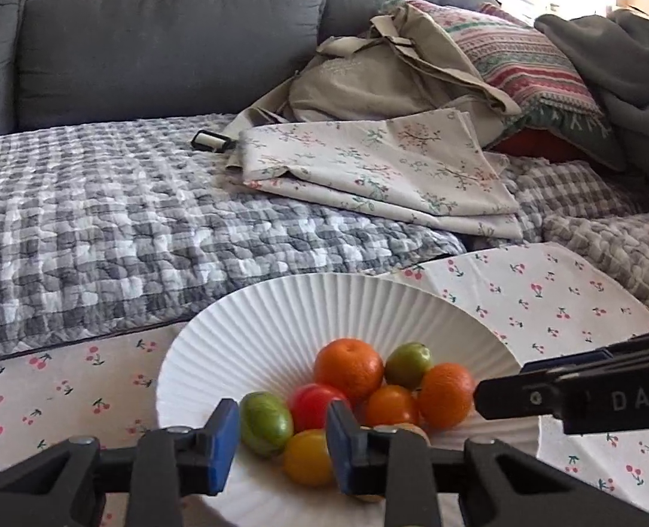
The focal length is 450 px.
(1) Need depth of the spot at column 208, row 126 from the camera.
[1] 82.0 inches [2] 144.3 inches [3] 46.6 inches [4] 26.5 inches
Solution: [4] 26.5 inches
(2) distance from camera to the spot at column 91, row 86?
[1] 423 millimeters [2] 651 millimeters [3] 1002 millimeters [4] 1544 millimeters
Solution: [2] 651 millimeters
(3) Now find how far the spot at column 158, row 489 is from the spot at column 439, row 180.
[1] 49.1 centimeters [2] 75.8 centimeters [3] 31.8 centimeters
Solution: [1] 49.1 centimeters
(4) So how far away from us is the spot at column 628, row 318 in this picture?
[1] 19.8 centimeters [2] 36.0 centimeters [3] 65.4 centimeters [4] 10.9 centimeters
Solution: [2] 36.0 centimeters
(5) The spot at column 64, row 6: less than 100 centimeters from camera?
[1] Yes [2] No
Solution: [1] Yes
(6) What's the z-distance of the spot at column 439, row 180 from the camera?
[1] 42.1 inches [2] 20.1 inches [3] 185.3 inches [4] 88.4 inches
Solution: [2] 20.1 inches
